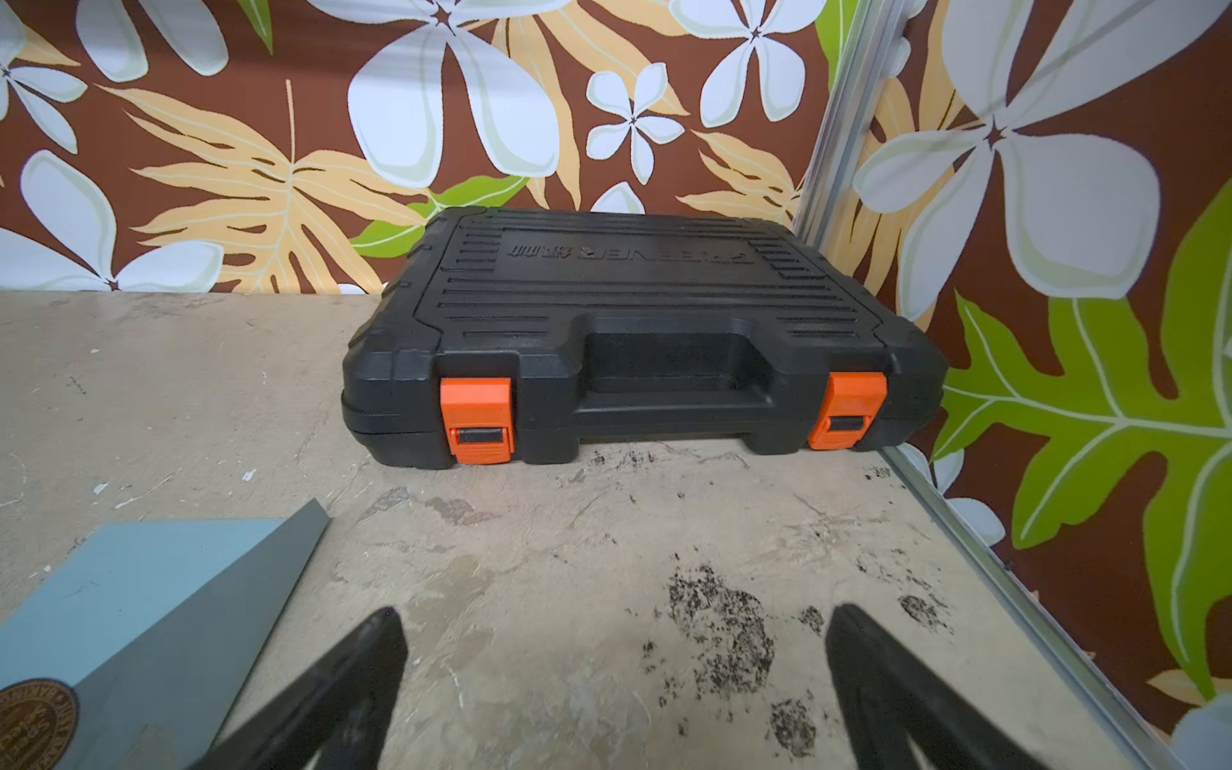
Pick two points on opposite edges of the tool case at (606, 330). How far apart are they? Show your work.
Real size: about 35.0 cm
Edges: (350, 342), (901, 318)
Apparent size = sqrt((901 - 350)^2 + (342 - 318)^2) = 552 px
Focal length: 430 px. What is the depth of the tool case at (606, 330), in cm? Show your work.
Distance from the camera = focal length * real size / apparent size = 430 * 35.0 / 552 = 27.3 cm
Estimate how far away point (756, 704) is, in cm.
18.4
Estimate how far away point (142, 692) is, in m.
0.138
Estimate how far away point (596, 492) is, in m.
0.264
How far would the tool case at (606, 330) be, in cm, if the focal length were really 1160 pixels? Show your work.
Distance from the camera = focal length * real size / apparent size = 1160 * 35.0 / 552 = 73.6 cm
